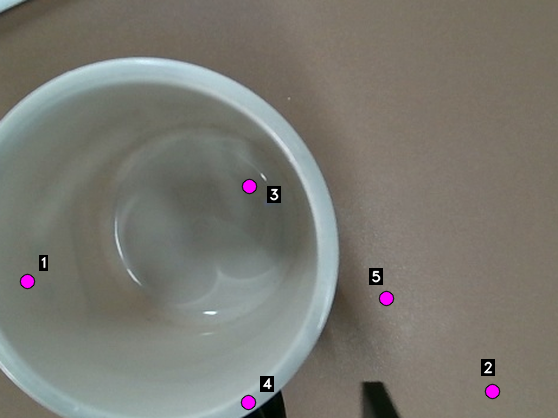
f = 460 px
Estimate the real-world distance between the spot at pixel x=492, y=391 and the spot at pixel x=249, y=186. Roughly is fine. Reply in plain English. As the crow flies, the spot at pixel x=492, y=391 to the spot at pixel x=249, y=186 is 141 mm.
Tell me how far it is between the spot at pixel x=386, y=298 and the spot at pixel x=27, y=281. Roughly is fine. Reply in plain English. Between the spot at pixel x=386, y=298 and the spot at pixel x=27, y=281, the distance is 138 mm.
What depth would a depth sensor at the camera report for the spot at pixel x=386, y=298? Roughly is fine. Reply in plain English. The spot at pixel x=386, y=298 has a depth from the camera of 198 mm.
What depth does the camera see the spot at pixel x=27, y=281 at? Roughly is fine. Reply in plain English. The camera sees the spot at pixel x=27, y=281 at a depth of 138 mm.
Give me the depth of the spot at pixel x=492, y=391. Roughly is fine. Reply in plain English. The spot at pixel x=492, y=391 is at a depth of 200 mm.
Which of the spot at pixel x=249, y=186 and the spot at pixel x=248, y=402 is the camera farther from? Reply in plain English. Comparing the spot at pixel x=248, y=402 and the spot at pixel x=249, y=186, the more distant object is the spot at pixel x=249, y=186.
